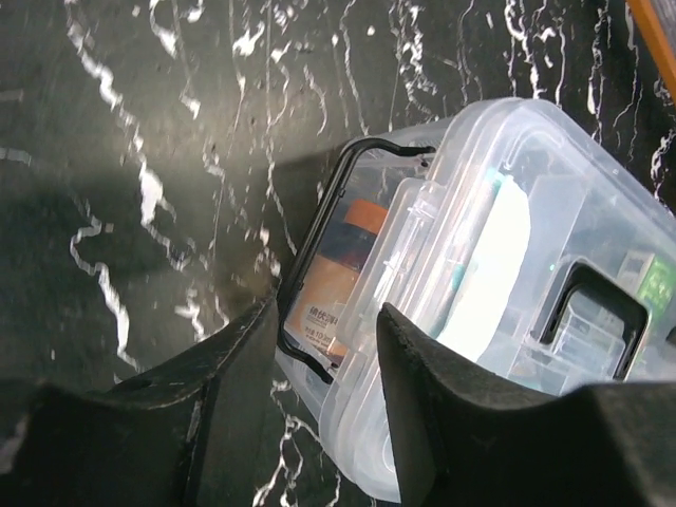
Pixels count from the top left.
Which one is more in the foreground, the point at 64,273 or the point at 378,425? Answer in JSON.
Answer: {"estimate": "point at 378,425"}
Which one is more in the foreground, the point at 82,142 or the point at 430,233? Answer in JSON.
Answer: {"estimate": "point at 430,233"}
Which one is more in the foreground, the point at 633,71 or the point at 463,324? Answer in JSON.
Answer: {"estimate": "point at 463,324"}
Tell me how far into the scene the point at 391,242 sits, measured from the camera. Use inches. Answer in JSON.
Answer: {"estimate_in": 5.9}
